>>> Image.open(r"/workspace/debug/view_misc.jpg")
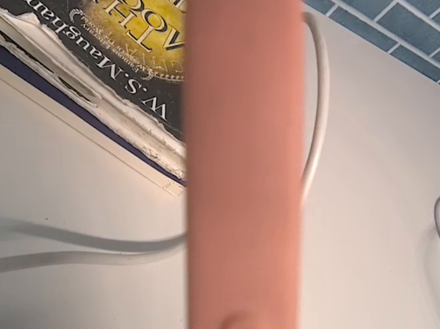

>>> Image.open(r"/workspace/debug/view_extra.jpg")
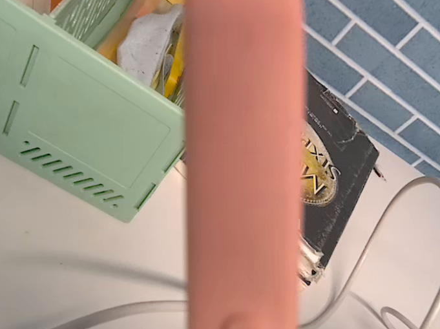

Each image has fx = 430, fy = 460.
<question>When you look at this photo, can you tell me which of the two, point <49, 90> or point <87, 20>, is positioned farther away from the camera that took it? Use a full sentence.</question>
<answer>Of the two, point <49, 90> and point <87, 20>, the farther is point <87, 20>.</answer>
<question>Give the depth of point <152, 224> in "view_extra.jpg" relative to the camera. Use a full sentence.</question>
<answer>The z-distance from the camera to point <152, 224> in "view_extra.jpg" is 27.8 cm.</answer>
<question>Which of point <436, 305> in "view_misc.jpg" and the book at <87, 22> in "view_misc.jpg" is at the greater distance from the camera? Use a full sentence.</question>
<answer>Of point <436, 305> in "view_misc.jpg" and the book at <87, 22> in "view_misc.jpg", the one farther from the camera is point <436, 305> in "view_misc.jpg".</answer>
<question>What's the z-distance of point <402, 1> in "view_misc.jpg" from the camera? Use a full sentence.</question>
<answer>Point <402, 1> in "view_misc.jpg" is at a depth of 52.1 cm.</answer>
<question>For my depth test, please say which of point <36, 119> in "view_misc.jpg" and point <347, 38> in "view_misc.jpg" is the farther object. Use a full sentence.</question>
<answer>Between point <347, 38> in "view_misc.jpg" and point <36, 119> in "view_misc.jpg", the one that lies farther from the camera is point <347, 38> in "view_misc.jpg".</answer>
